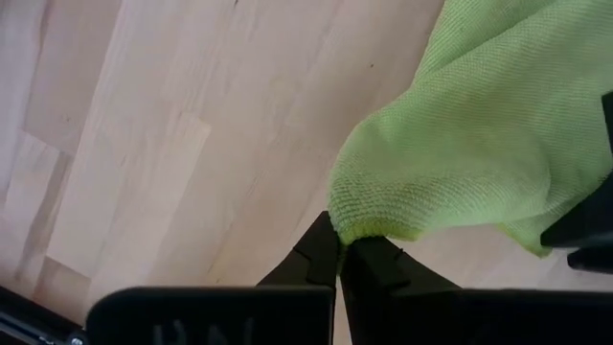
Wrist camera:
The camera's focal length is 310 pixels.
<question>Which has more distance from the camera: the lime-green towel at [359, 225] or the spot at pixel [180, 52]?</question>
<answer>The spot at pixel [180, 52]</answer>
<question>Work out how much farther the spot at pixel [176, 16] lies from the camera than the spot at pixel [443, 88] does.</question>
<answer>4.4 cm</answer>
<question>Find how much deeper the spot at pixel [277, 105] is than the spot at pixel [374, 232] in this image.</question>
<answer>13.6 cm</answer>
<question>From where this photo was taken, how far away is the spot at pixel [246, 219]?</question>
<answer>25.2 cm</answer>
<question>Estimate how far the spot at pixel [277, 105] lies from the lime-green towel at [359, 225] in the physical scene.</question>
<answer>15.5 cm</answer>
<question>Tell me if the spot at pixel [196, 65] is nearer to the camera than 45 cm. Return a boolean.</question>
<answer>True</answer>
